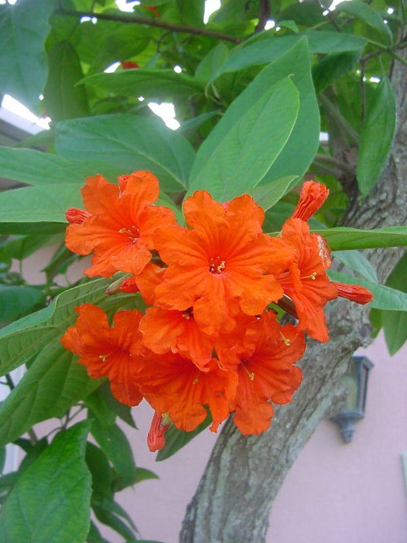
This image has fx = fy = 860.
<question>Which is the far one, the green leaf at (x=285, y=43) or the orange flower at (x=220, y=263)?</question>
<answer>green leaf</answer>
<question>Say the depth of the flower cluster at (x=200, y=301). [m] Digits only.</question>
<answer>0.348</answer>
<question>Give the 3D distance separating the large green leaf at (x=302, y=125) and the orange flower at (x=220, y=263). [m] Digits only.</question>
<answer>0.103</answer>
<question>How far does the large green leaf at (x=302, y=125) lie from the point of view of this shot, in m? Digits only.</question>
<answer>0.437</answer>
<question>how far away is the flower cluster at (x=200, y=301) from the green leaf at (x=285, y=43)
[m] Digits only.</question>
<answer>0.211</answer>
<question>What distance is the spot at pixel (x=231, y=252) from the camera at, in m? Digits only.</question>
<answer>0.370</answer>
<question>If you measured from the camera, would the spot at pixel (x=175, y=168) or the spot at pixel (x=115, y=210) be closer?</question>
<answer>spot at pixel (x=115, y=210)</answer>
